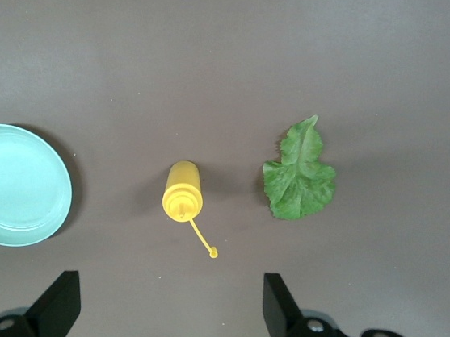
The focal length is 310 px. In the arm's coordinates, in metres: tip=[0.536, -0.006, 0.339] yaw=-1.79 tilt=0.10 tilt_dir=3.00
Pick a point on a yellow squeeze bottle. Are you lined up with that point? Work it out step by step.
Yellow squeeze bottle: at (182, 195)
Spot straight below the gripper: (184, 159)
Gap right in the picture ~ 0.000 m
Gap up in the picture ~ -0.015 m
Picture right, in the arm's axes = (cos(yaw), sin(yaw)) = (cos(-1.79), sin(-1.79)) = (-0.217, -0.976)
Picture up, in the arm's axes = (-sin(yaw), cos(yaw)) = (0.976, -0.217)
Move = gap right * picture right + gap up * picture up = 0.000 * (-0.217, -0.976) + (-0.015) * (0.976, -0.217) = (-0.015, 0.003) m
Goal = tip + move = (0.536, -0.006) + (-0.015, 0.003) = (0.521, -0.003) m
Length of the move = sqrt((-0.015)**2 + 0.003**2) = 0.015 m
Lined up (within 0.02 m)? 0.015 < 0.02, so yes
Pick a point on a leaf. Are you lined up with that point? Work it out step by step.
Leaf: at (300, 185)
Spot straight below the gripper: (184, 159)
Gap right in the picture ~ 0.185 m
Gap up in the picture ~ -0.046 m
Picture right, in the arm's axes = (cos(yaw), sin(yaw)) = (cos(-1.79), sin(-1.79)) = (-0.217, -0.976)
Picture up, in the arm's axes = (-sin(yaw), cos(yaw)) = (0.976, -0.217)
Move = gap right * picture right + gap up * picture up = 0.185 * (-0.217, -0.976) + (-0.046) * (0.976, -0.217) = (-0.085, -0.171) m
Goal = tip + move = (0.536, -0.006) + (-0.085, -0.171) = (0.451, -0.177) m
Length of the move = sqrt((-0.085)**2 + (-0.171)**2) = 0.191 m
Lined up (within 0.02 m)? 0.191 >= 0.02, so no
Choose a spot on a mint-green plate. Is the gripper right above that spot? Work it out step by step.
Mint-green plate: at (5, 181)
Spot straight below the gripper: (184, 159)
Gap right in the picture ~ -0.286 m
Gap up in the picture ~ -0.034 m
Picture right, in the arm's axes = (cos(yaw), sin(yaw)) = (cos(-1.79), sin(-1.79)) = (-0.217, -0.976)
Picture up, in the arm's axes = (-sin(yaw), cos(yaw)) = (0.976, -0.217)
Move = gap right * picture right + gap up * picture up = -0.286 * (-0.217, -0.976) + (-0.034) * (0.976, -0.217) = (0.029, 0.287) m
Goal = tip + move = (0.536, -0.006) + (0.029, 0.287) = (0.565, 0.281) m
Length of the move = sqrt(0.029**2 + 0.287**2) = 0.288 m
Lined up (within 0.02 m)? 0.288 >= 0.02, so no
